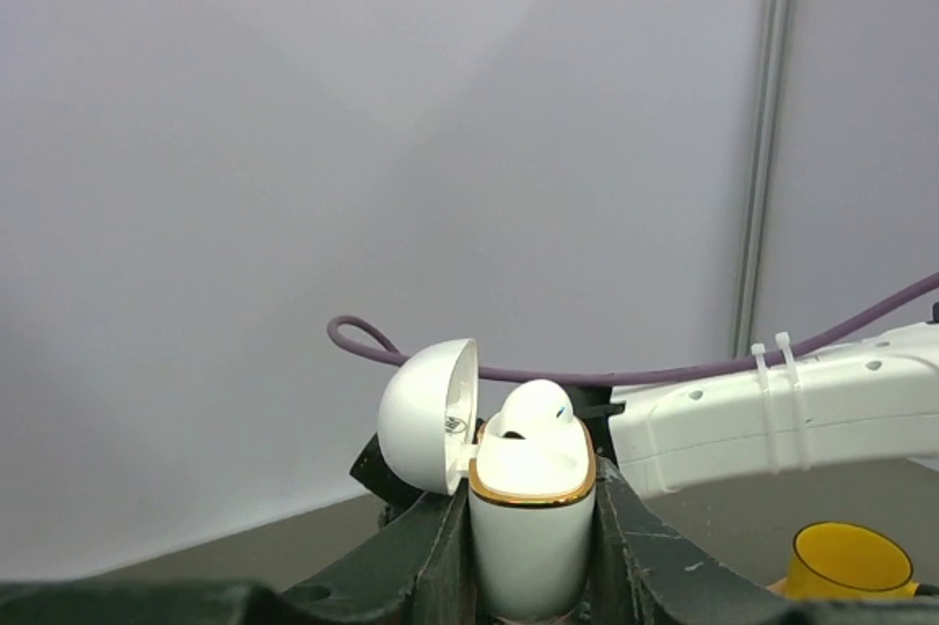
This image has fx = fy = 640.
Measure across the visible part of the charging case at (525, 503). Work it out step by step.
Real span ≈ 5.4 cm
Edges: (422, 350), (583, 588)
Apparent span = √((583 - 422)² + (588 - 350)²) = 287 px
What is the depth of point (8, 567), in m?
0.623
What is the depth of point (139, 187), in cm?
58.4
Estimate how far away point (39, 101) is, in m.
0.527
